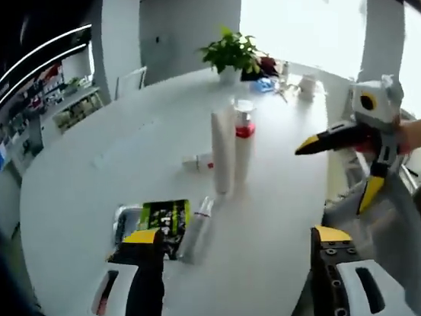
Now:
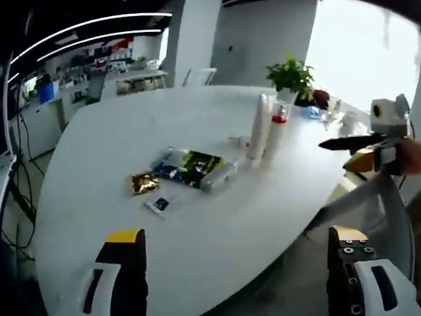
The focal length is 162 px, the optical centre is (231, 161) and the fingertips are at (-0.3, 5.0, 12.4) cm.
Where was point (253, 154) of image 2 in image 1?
[224, 188]
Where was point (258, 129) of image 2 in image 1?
[222, 157]
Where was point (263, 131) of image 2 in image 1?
[228, 157]
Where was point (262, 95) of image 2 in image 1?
[214, 111]
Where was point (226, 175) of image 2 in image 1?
[202, 231]
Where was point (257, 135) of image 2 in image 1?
[223, 164]
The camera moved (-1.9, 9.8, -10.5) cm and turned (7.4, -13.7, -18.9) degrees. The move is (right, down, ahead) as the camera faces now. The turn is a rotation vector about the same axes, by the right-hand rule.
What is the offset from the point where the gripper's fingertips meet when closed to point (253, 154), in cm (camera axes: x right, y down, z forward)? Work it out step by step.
In image 1: (224, 188)
Lens distortion: small
With the camera's turn undone = (224, 188) rotated by (-7.4, 13.7, 18.9) degrees = (250, 213)
Shift in y = 213 - 154 = 59 px
Pixels from centre = 213 - 161 = 52 px
Depth = (focal length × move down - pixels from centre × move ahead) / shift = (162 × 9.8 - 52 × (-10.5)) / 59 = (1587.6 - (-546)) / 59 = 2133.6 / 59 = 36.2 cm
Right of the camera ≈ 5.0 cm
Down from the camera ≈ -1.4 cm
Offset = (right, down, depth) - fingertips = (5.0, -1.4, 36.2) - (-0.3, 5.0, 12.4) = (5.3, -6.4, 23.8) cm
Between the fingers? no
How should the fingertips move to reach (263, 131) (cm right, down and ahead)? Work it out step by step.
In image 1: (228, 157)
Lens distortion: small
With the camera's turn undone = (228, 157) rotated by (-7.4, 13.7, 18.9) degrees = (265, 184)
Shift in y = 184 - 131 = 53 px
Pixels from centre = 184 - 161 = 23 px
Depth = (focal length × move down - pixels from centre × move ahead) / shift = (162 × 9.8 - 23 × (-10.5)) / 53 = (1587.6 - (-241.5)) / 53 = 1829.1 / 53 = 34.5 cm
Right of the camera = (x - centre x) × depth / focal length = (263 - 231) × 34.5 / 162 = 6.8 cm
Down from the camera = (y - centre y) × depth / focal length = (131 - 161) × 34.5 / 162 = -6.4 cm
Offset = (right, down, depth) - fingertips = (6.8, -6.4, 34.5) - (-0.3, 5.0, 12.4) = (7.1, -11.4, 22.1) cm
Between the fingers? no
